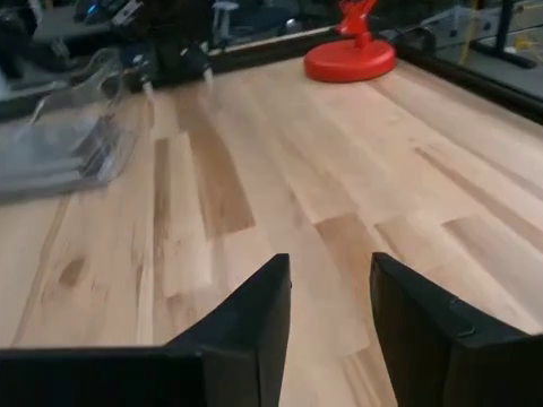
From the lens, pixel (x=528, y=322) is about twenty centimetres away.
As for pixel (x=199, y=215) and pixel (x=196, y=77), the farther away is pixel (x=196, y=77).
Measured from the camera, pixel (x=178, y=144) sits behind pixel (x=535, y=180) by sixteen centimetres.
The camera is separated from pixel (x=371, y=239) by twenty-eight centimetres.
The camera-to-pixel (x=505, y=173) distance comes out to thirty-one centimetres.
